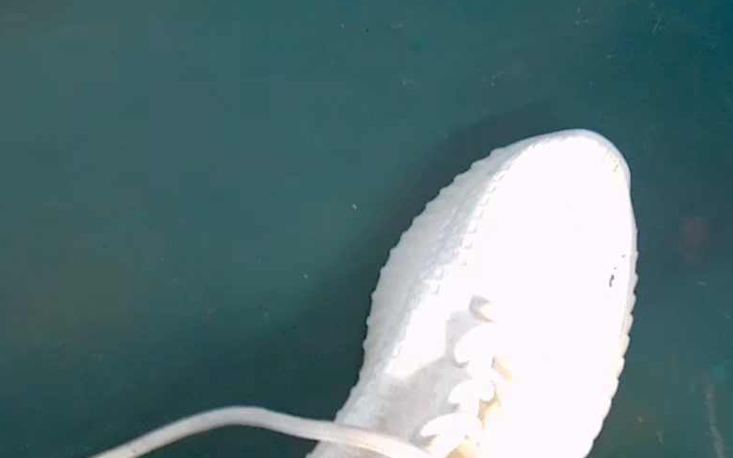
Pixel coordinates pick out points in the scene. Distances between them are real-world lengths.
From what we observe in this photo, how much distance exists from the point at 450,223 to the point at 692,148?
5.60 inches

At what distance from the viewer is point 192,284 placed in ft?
0.73

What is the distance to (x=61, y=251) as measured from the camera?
8.47 inches

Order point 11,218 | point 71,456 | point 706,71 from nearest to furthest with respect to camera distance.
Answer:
point 71,456
point 11,218
point 706,71

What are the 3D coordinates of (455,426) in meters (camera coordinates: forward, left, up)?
(0.173, -0.025, -0.052)

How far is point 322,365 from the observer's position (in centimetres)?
22.5

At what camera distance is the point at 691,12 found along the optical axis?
13.19 inches

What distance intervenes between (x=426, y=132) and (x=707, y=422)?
0.523ft

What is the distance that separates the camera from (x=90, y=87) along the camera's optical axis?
24.0 cm

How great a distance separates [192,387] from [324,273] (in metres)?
0.06

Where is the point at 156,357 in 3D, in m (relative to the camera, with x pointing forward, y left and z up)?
(0.210, 0.072, -0.042)

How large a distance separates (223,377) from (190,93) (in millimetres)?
101

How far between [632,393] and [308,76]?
0.571 feet

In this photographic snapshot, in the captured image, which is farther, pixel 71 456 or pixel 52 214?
pixel 52 214

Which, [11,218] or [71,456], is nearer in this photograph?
[71,456]

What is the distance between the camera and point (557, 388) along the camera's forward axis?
205 millimetres

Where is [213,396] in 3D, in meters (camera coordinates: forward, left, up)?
(0.210, 0.053, -0.055)

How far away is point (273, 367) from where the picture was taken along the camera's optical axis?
0.721 ft

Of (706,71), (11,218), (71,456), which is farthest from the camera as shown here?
(706,71)

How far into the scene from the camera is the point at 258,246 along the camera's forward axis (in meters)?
0.23

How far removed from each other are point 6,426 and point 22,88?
0.11 m

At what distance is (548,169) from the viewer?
23.8cm
